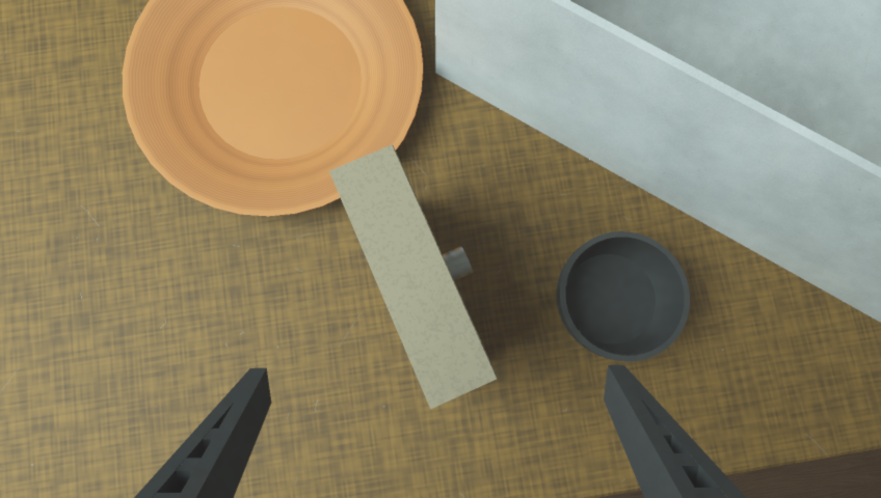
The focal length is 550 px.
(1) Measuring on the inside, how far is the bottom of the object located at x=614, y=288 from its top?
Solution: about 2.4 cm
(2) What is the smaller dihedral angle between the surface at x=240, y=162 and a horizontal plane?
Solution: about 25 deg
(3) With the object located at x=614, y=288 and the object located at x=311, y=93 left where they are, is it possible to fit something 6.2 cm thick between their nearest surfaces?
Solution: yes
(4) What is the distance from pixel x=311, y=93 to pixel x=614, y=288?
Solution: about 21.0 cm
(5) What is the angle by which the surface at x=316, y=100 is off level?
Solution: about 0 deg
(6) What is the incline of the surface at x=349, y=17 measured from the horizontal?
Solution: about 25 deg
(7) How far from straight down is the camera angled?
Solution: about 9 deg
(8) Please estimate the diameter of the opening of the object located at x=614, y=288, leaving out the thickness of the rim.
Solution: about 6.2 cm
